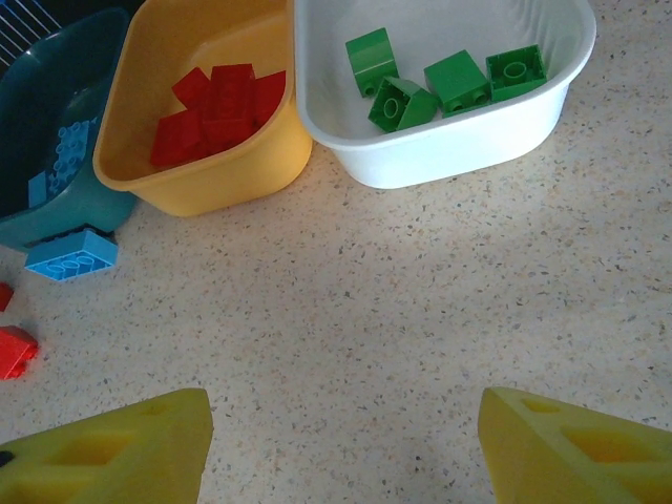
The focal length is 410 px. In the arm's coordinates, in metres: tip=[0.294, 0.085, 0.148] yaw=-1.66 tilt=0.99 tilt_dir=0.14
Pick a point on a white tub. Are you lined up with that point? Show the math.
White tub: at (427, 30)
Spot straight below the gripper: (433, 445)
Gap right in the image ≈ 0.032 m
Gap up in the image ≈ 0.302 m
Image right, in the arm's axes = (cos(yaw), sin(yaw)) = (cos(-1.66), sin(-1.66)) = (-0.089, -0.996)
Image up, in the arm's axes = (-sin(yaw), cos(yaw)) = (0.996, -0.089)
Move = gap right × image right + gap up × image up = 0.032 × (-0.089, -0.996) + 0.302 × (0.996, -0.089) = (0.298, -0.059) m
New position = tip + move = (0.294, 0.085) + (0.298, -0.059) = (0.592, 0.026) m
Length of the move = √(0.298² + (-0.059)²) = 0.304 m
Lined up (within 0.02 m)? 0.304 ≥ 0.02, so no
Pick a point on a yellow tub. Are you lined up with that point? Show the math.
Yellow tub: at (175, 36)
Spot straight below the gripper: (433, 445)
Gap right in the image ≈ -0.204 m
Gap up in the image ≈ 0.372 m
Image right, in the arm's axes = (cos(yaw), sin(yaw)) = (cos(-1.66), sin(-1.66)) = (-0.089, -0.996)
Image up, in the arm's axes = (-sin(yaw), cos(yaw)) = (0.996, -0.089)
Move = gap right × image right + gap up × image up = -0.204 × (-0.089, -0.996) + 0.372 × (0.996, -0.089) = (0.389, 0.170) m
New position = tip + move = (0.294, 0.085) + (0.389, 0.170) = (0.683, 0.255) m
Length of the move = √(0.389² + 0.170²) = 0.425 m
Lined up (within 0.02 m)? 0.425 ≥ 0.02, so no
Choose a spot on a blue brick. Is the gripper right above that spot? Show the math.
Blue brick: at (78, 254)
Spot straight below the gripper: (433, 445)
Gap right in the image ≈ -0.262 m
Gap up in the image ≈ 0.144 m
Image right, in the arm's axes = (cos(yaw), sin(yaw)) = (cos(-1.66), sin(-1.66)) = (-0.089, -0.996)
Image up, in the arm's axes = (-sin(yaw), cos(yaw)) = (0.996, -0.089)
Move = gap right × image right + gap up × image up = -0.262 × (-0.089, -0.996) + 0.144 × (0.996, -0.089) = (0.167, 0.248) m
New position = tip + move = (0.294, 0.085) + (0.167, 0.248) = (0.461, 0.333) m
Length of the move = √(0.167² + 0.248²) = 0.299 m
Lined up (within 0.02 m)? 0.299 ≥ 0.02, so no
